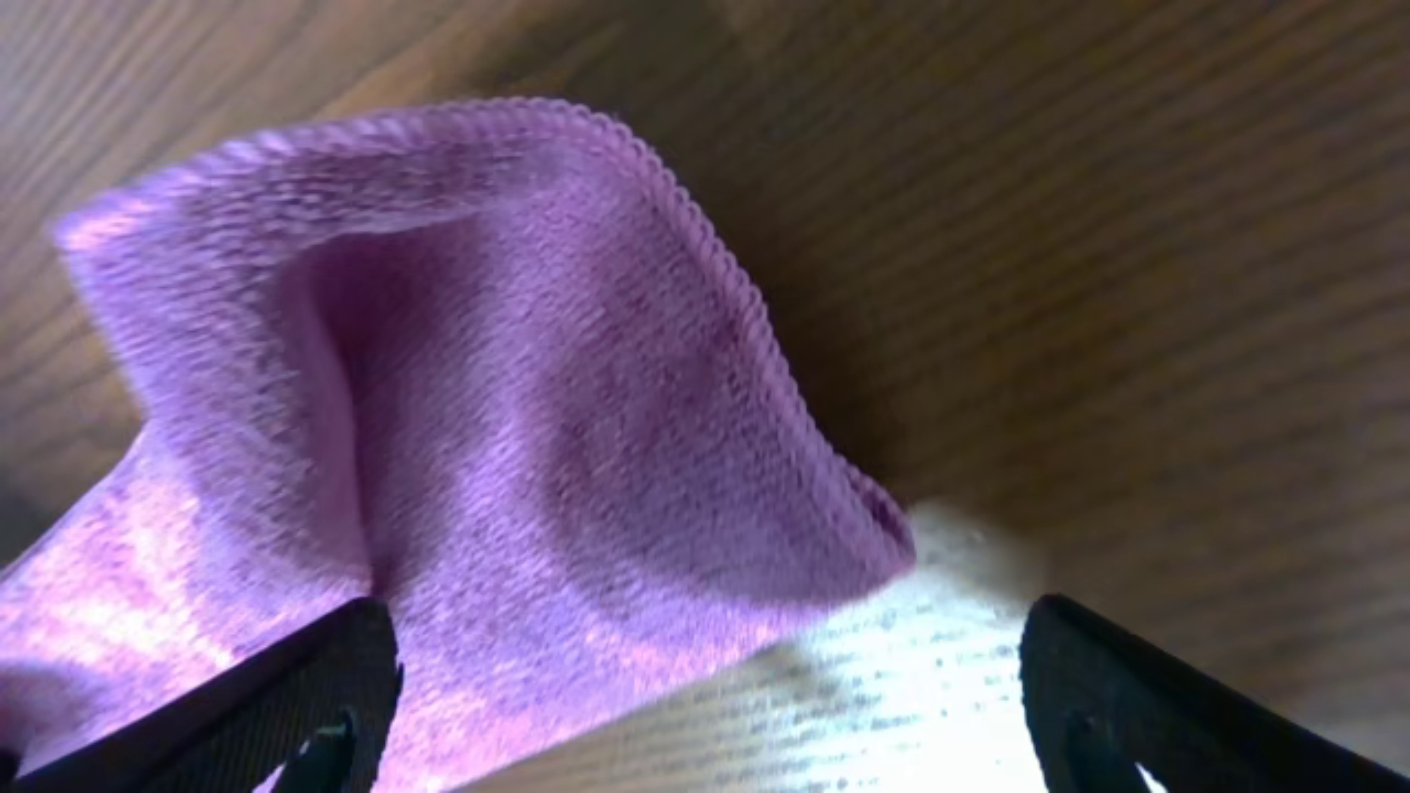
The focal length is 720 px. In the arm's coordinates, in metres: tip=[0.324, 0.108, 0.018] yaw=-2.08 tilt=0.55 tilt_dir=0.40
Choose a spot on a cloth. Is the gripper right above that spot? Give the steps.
Cloth: at (424, 298)
Going straight down, the gripper lands at: (745, 610)
Error right in the image ~ -0.056 m
Error up in the image ~ 0.048 m
Image right, in the arm's axes = (cos(yaw), sin(yaw)) = (cos(-2.08), sin(-2.08)) = (-0.487, -0.873)
Image up, in the arm's axes = (-sin(yaw), cos(yaw)) = (0.873, -0.487)
Move = error right * image right + error up * image up = -0.056 * (-0.487, -0.873) + 0.048 * (0.873, -0.487) = (0.069, 0.026) m
Target = tip + move = (0.324, 0.108) + (0.069, 0.026) = (0.393, 0.134) m
Distance to move = sqrt(0.069**2 + 0.026**2) = 0.074 m
Lined up (within 0.02 m)? 0.074 >= 0.02, so no
